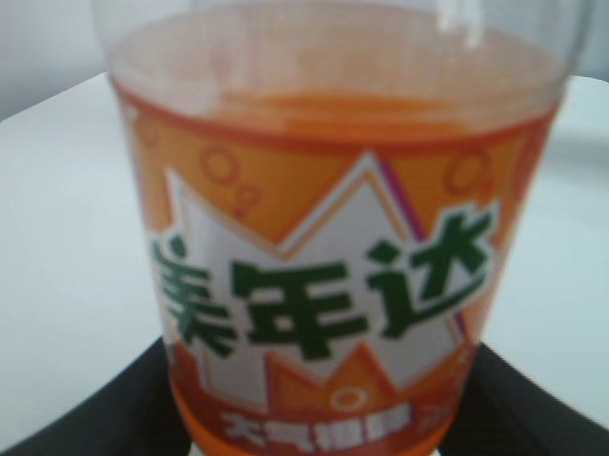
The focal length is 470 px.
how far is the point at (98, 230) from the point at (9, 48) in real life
26.5 cm

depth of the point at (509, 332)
20.9 cm

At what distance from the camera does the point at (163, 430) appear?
8.8 cm

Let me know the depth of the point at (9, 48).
42.1 cm

